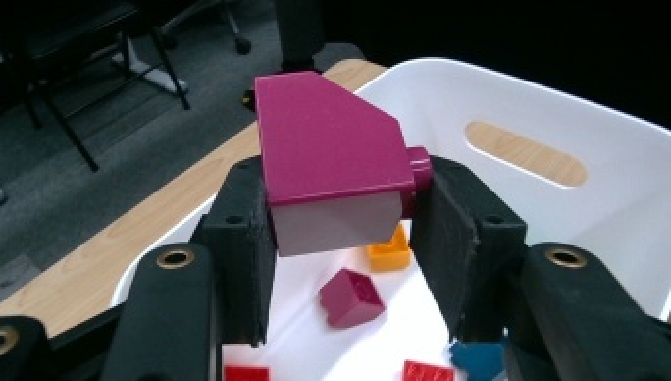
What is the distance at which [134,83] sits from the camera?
1900 millimetres

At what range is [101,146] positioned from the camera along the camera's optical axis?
1597mm

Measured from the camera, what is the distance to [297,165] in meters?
0.097

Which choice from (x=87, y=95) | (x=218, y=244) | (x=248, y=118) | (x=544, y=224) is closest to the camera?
(x=218, y=244)

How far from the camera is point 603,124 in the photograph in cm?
24.6

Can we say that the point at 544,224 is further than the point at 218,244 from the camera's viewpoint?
Yes

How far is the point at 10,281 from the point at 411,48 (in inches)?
54.12

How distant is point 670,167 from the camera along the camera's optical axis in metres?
0.227

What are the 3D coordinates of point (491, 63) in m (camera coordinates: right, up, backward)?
(0.406, 0.330, -1.139)

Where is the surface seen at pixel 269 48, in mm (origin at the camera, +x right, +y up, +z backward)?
(-317, 680, -2053)

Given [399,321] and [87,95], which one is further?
[87,95]

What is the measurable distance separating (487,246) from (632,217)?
9.18 inches

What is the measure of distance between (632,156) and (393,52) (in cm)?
124.8

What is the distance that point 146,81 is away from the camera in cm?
191.0

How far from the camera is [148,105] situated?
5.834ft

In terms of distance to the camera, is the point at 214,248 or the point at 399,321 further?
the point at 399,321

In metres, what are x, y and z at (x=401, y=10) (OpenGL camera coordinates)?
(0.195, 0.537, -1.300)

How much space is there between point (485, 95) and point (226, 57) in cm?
191.2

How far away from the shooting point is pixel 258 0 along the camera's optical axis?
8.017 feet

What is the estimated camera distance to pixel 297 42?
1535 mm

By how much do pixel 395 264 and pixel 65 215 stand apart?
137.8 cm

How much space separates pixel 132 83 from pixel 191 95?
0.326 metres

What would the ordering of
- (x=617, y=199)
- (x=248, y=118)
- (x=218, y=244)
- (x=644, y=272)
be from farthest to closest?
(x=248, y=118), (x=617, y=199), (x=644, y=272), (x=218, y=244)
